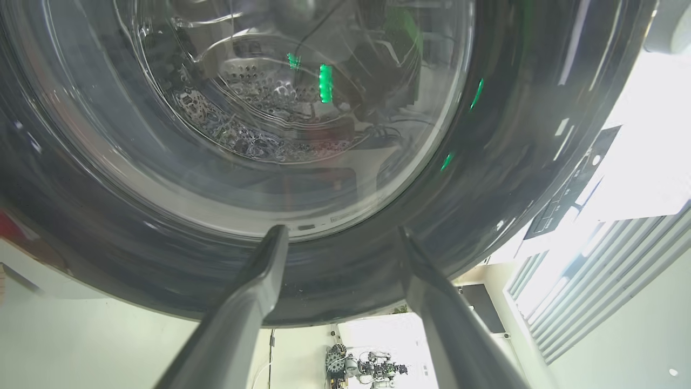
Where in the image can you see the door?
(486, 189)

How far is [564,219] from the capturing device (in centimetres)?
32.3
